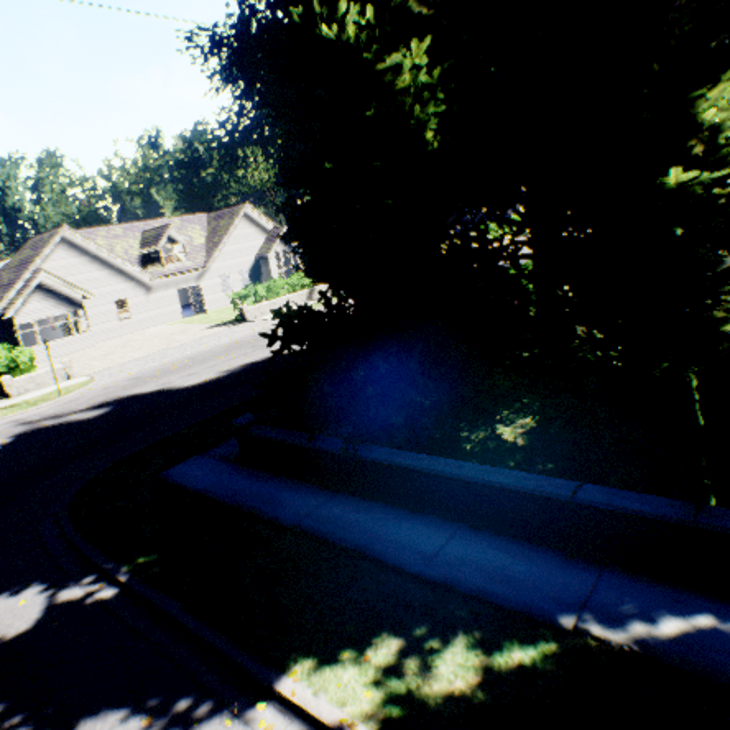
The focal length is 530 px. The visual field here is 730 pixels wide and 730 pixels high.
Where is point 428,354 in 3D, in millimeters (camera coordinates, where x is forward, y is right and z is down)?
(7973, 900, -186)

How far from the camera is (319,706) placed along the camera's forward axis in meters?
5.12

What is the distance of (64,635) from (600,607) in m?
6.35

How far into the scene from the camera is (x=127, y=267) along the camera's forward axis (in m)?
34.3

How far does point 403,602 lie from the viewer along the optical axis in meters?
6.28

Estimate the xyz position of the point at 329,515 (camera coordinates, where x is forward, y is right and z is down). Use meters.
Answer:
(8.31, -0.59, 2.29)

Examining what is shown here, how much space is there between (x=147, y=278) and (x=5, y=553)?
98.0ft

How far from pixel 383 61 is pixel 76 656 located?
29.0 feet

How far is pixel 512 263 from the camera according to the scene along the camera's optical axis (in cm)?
852

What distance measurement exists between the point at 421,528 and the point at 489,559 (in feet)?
3.61

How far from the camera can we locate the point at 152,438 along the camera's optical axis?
43.9ft

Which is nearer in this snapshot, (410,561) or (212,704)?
(212,704)

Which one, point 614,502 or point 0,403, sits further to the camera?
point 0,403

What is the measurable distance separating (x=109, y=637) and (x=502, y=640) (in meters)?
4.66

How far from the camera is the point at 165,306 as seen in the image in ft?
120

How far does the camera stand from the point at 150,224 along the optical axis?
4036cm

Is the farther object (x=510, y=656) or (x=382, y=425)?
(x=382, y=425)

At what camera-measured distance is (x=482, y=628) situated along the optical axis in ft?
19.0

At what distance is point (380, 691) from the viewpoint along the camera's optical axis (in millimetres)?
5199

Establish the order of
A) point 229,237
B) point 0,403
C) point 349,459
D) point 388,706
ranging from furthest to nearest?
point 229,237
point 0,403
point 349,459
point 388,706

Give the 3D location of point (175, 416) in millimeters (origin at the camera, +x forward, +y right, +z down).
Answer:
(14810, -5520, 1468)

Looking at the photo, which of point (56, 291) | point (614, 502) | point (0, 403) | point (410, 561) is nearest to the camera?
point (614, 502)

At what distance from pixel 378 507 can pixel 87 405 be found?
44.9ft
